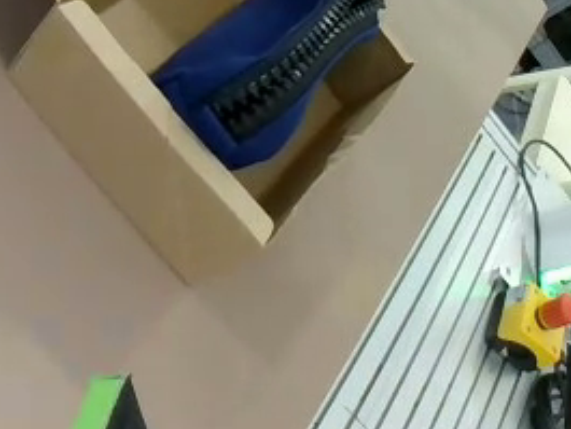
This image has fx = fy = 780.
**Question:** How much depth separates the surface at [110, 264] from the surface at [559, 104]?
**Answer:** Roughly 83.1 cm.

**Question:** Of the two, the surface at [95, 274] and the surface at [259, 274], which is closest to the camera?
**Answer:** The surface at [95, 274].

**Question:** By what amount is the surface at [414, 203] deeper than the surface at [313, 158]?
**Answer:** Roughly 11.4 cm.

